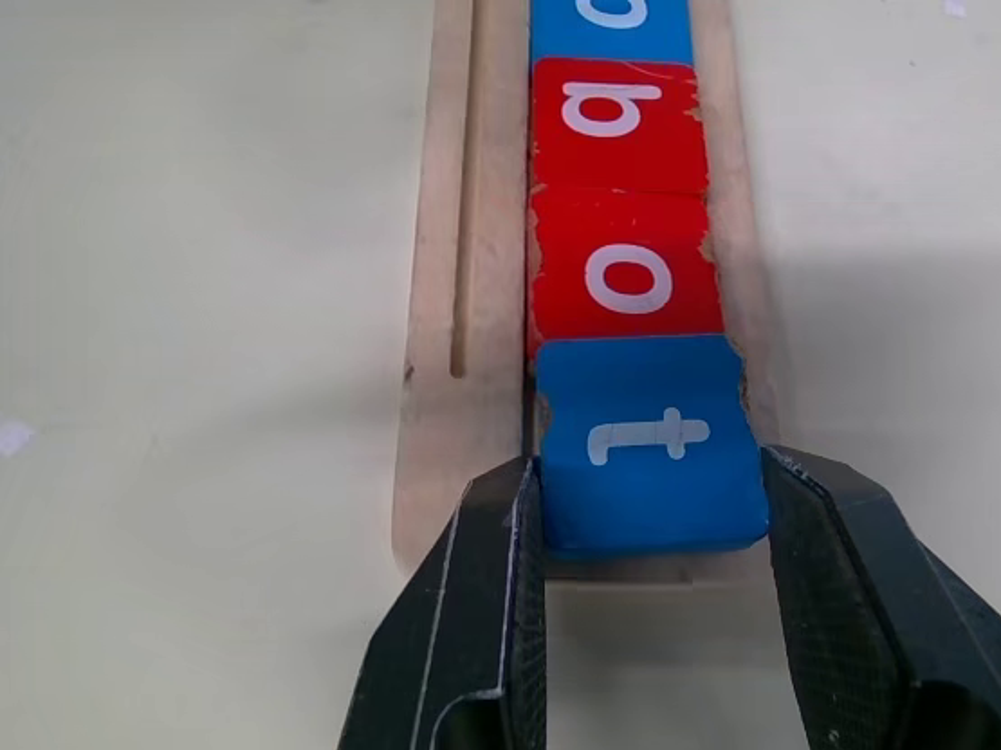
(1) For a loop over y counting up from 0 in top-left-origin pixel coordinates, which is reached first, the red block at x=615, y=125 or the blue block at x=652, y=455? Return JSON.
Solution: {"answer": "the red block"}
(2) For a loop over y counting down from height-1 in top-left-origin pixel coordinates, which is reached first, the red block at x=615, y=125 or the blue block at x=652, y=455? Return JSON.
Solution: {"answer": "the blue block"}
